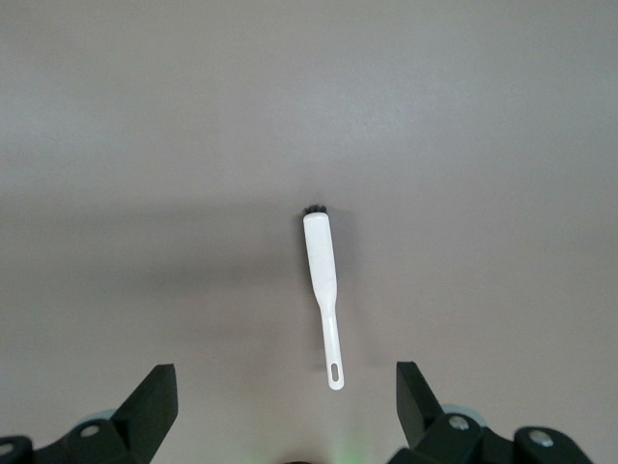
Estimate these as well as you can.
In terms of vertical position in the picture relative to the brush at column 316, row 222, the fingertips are further down.
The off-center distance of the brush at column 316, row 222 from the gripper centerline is 2cm right.
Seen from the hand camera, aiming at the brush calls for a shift up.
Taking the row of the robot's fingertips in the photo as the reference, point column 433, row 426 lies below it.
